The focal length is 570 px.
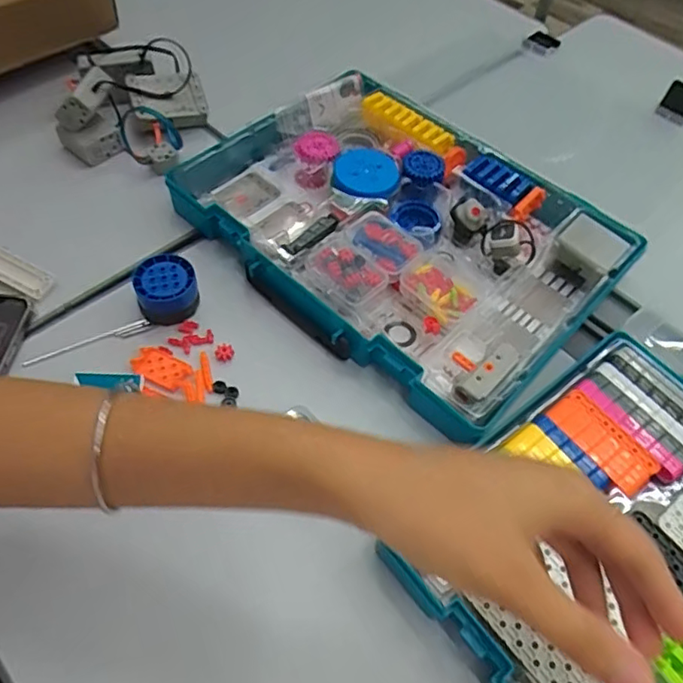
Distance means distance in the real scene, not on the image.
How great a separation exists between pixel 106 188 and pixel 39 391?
375 mm

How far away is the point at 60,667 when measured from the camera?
359 mm

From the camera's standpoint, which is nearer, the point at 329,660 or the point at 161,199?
the point at 329,660

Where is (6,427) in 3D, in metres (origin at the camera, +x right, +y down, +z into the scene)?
(-0.159, 0.041, 0.273)

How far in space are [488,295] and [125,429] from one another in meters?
0.34

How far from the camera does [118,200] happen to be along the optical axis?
0.61 meters

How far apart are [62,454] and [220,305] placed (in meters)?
0.26

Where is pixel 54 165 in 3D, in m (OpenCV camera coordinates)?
(-0.290, -0.178, 0.579)

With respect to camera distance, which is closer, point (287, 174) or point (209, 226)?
point (209, 226)

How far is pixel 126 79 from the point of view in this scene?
0.58 m

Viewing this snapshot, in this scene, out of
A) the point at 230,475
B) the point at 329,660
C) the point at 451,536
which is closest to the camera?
the point at 451,536

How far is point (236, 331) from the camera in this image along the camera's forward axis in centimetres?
51.2

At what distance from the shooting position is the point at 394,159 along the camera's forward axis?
57.0cm

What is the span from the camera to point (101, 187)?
1.934ft

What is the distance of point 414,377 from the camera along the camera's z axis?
42.8cm

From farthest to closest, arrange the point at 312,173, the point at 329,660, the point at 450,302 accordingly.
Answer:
the point at 312,173 → the point at 450,302 → the point at 329,660

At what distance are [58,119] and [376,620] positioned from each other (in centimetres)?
54.4

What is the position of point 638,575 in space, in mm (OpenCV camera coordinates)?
(124, 98, 239)

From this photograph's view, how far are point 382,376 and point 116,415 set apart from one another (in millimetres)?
248

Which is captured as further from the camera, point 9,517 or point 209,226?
point 209,226

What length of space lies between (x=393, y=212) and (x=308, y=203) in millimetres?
87

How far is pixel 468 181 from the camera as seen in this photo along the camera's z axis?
1.789 ft

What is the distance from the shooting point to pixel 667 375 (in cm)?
44.0
